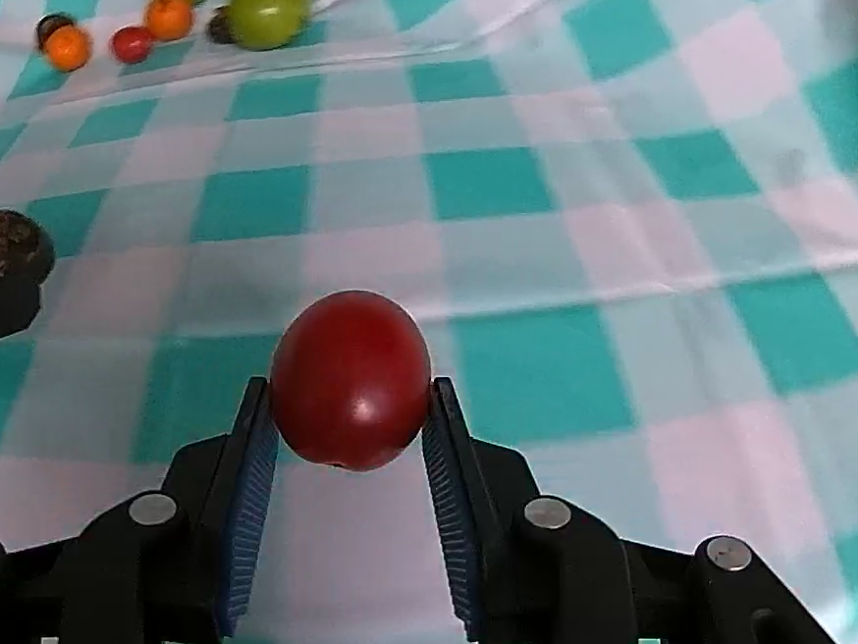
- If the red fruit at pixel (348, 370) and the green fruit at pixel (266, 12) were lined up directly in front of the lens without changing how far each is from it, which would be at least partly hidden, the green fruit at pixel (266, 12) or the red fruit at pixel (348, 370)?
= the green fruit
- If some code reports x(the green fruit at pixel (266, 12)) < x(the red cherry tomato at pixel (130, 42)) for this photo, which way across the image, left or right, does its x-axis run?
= left
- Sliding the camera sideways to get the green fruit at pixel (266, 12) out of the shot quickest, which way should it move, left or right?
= right
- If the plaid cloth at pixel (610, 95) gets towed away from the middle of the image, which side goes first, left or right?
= right
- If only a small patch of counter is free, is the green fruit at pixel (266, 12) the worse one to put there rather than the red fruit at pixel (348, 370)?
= yes
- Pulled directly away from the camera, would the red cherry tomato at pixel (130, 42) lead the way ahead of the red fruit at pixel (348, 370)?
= yes
